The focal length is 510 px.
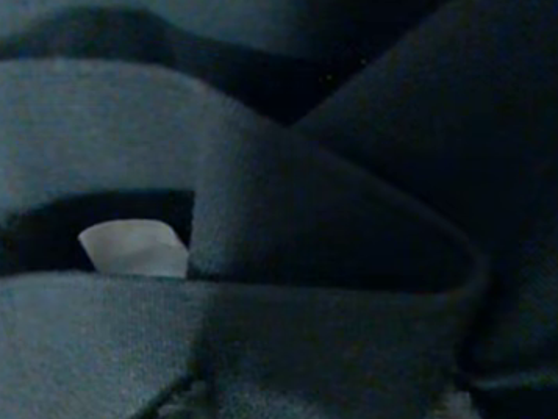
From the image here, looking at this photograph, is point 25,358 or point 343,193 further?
point 25,358

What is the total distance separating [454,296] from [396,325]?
0.037ft

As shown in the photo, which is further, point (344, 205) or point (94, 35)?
point (94, 35)

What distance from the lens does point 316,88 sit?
0.350 feet

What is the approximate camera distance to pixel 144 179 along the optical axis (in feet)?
0.405

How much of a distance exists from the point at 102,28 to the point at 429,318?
0.336 ft

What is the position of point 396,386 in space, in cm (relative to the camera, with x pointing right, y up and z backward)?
(2.1, -3.2, -8.9)

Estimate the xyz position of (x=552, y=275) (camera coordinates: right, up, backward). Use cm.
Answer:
(4.9, -1.2, -8.7)

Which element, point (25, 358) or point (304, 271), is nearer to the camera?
point (304, 271)

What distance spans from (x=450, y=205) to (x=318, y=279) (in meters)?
0.029

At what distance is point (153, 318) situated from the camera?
9.8 centimetres

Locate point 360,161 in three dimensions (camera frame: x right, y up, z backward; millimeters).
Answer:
(15, 9, -95)

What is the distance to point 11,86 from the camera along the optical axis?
0.125m

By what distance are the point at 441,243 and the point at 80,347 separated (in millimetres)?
76

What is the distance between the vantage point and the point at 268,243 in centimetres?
9.7

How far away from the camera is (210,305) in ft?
0.305

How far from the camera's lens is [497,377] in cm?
9.5

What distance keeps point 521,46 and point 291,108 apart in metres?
0.047

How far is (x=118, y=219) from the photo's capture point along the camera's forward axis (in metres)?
0.134

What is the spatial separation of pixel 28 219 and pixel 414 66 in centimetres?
10.6

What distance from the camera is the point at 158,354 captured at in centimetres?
9.9
